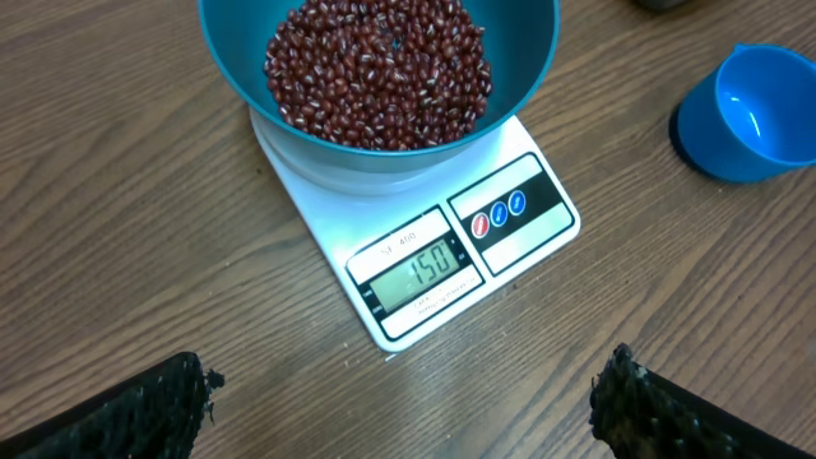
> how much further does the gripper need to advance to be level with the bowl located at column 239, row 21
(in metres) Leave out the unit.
0.163
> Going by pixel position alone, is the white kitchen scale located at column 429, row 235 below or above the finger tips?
above
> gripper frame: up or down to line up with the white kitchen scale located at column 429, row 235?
down
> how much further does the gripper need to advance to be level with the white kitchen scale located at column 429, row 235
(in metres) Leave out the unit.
0.152
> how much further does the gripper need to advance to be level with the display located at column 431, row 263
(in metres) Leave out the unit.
0.143
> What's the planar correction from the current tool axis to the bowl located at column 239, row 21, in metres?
0.086 left, 0.076 up
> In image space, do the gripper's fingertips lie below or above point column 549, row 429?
above
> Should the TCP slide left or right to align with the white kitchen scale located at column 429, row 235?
right
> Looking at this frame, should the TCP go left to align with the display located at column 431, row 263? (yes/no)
no
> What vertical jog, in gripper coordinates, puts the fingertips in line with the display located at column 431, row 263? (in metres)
0.054 down
